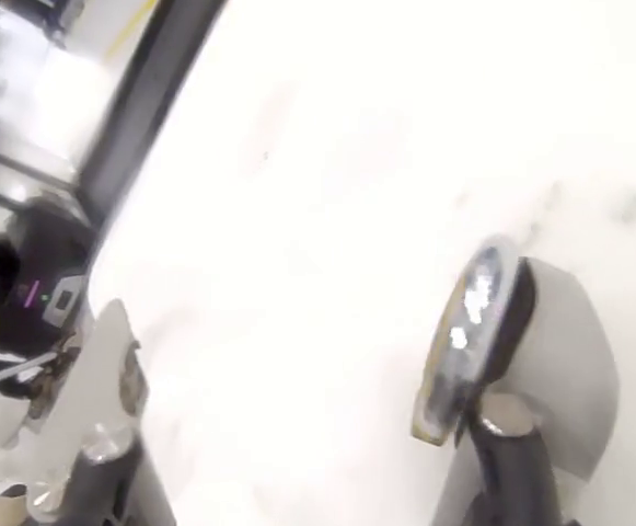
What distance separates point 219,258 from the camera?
0.312 m
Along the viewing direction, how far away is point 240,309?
0.277 m
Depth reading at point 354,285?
0.218 m
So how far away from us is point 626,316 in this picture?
0.137 m
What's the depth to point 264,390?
0.240 m
